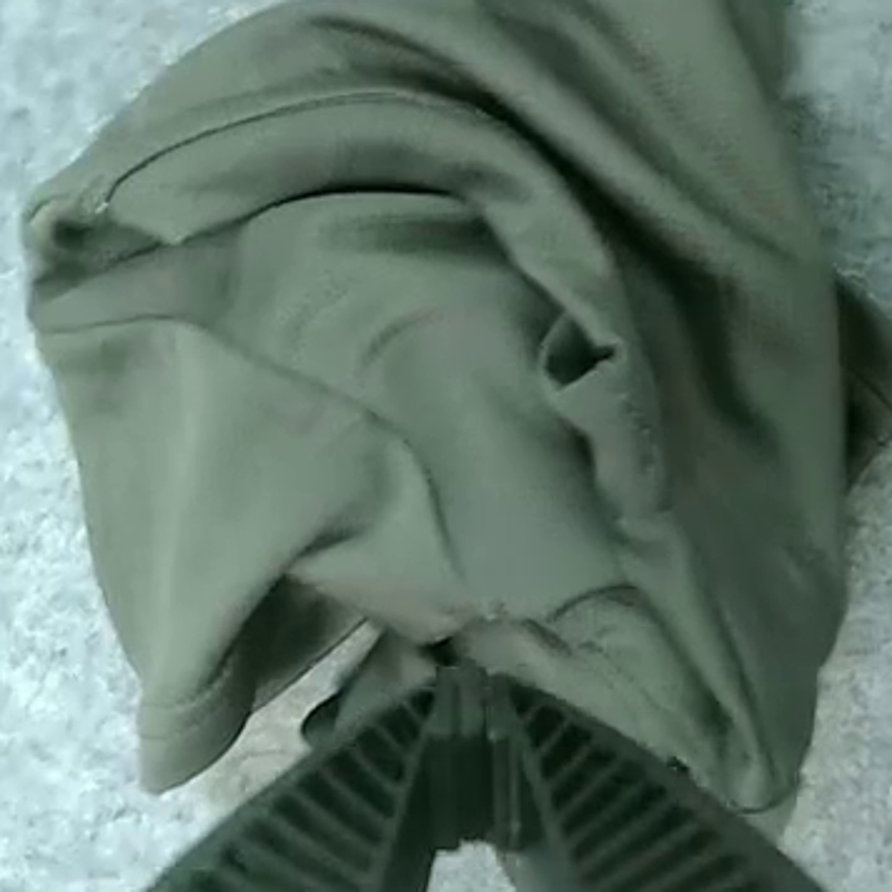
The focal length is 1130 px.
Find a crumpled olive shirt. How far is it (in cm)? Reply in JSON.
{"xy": [454, 382], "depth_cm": 19.5}
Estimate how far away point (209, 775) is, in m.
0.26
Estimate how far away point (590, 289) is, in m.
0.19
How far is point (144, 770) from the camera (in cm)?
22.9
